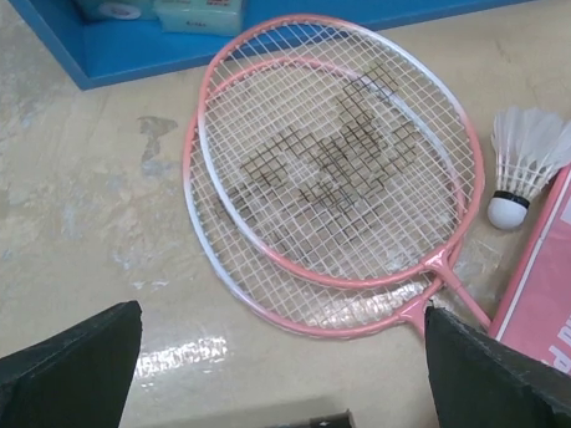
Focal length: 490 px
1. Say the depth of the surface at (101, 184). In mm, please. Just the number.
397
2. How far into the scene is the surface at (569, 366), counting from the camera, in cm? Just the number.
29.1
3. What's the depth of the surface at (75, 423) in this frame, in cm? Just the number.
9.8
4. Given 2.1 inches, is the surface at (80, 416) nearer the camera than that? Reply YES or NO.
NO
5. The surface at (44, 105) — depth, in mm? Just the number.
426
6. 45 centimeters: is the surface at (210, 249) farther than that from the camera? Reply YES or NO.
NO
